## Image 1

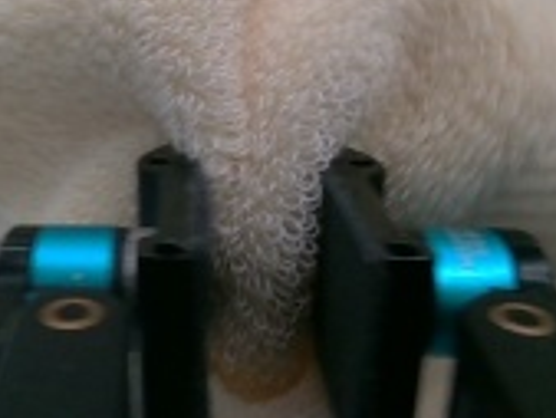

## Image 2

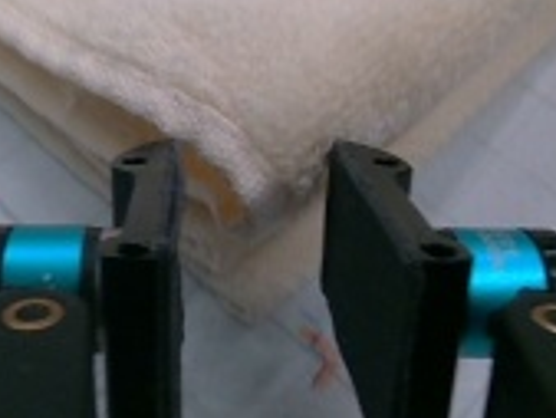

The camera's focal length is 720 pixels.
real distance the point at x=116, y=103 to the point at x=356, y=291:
45 millimeters
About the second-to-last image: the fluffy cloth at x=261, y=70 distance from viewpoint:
98 millimeters
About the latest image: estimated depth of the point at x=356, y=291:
92 millimeters
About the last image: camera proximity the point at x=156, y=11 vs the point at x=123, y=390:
the point at x=123, y=390
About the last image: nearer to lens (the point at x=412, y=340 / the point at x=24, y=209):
the point at x=412, y=340
